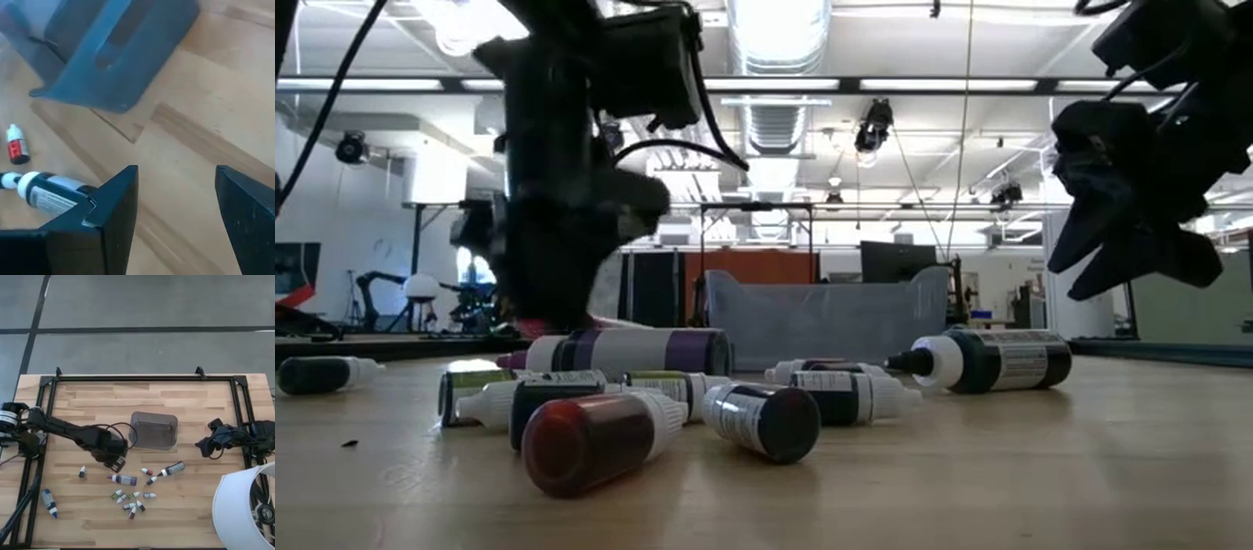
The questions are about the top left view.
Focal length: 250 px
Looking through the wrist camera, the vertical separation between the gripper's forward line and the grey translucent tub near (106,46) is five centimetres up.
In the left-right direction, the grey translucent tub near (106,46) is displaced from the claw by four centimetres to the left.
Measured along the approach axis, the fingertips are short of the grey translucent tub near (106,46) by six centimetres.
